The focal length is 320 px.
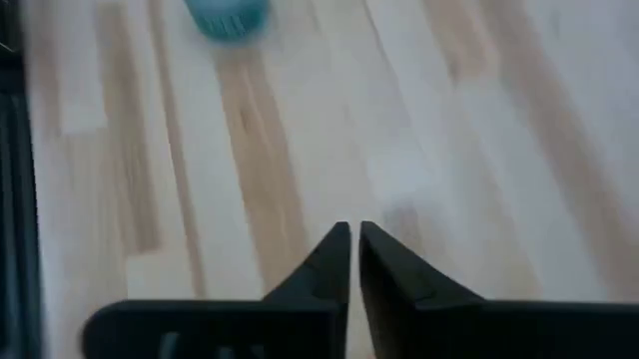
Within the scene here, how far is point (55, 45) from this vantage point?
30.2cm

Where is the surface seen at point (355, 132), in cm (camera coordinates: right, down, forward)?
(2.5, -4.0, 26.2)

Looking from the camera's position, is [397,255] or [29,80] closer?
[397,255]

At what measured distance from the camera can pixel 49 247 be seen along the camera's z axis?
240 millimetres

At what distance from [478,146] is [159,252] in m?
0.259

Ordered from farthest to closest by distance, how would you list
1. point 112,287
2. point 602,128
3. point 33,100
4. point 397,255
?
point 33,100, point 602,128, point 112,287, point 397,255

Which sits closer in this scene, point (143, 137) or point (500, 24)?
point (143, 137)

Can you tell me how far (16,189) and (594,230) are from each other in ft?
1.466

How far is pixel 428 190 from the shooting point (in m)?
0.244

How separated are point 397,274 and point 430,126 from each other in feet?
0.712

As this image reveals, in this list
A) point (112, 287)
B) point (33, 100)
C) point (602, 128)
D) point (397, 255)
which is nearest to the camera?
point (397, 255)

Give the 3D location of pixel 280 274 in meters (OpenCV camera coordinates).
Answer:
(-0.032, 0.067, 0.228)

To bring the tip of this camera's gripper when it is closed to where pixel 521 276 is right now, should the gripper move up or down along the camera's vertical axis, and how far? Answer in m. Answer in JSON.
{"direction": "down", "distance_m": 0.048}

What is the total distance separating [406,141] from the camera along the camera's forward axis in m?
0.258

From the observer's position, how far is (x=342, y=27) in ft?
0.973

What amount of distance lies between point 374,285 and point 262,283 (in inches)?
6.47

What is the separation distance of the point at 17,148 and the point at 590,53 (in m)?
0.501

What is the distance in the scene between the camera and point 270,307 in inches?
1.33

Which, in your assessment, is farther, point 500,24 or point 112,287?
point 500,24

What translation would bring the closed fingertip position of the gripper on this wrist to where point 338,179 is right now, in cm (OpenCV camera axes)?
(0.0, -2.0, 14.0)

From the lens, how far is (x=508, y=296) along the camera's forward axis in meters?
0.218

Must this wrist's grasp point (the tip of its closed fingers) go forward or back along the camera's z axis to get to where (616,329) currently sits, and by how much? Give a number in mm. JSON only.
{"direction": "back", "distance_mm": 75}

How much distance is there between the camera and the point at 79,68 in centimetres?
29.2

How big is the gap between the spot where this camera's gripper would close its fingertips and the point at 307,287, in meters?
0.050

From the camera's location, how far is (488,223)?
0.235 meters

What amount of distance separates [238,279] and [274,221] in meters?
0.048

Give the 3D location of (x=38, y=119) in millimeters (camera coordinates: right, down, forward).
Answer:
(-251, -54, 277)
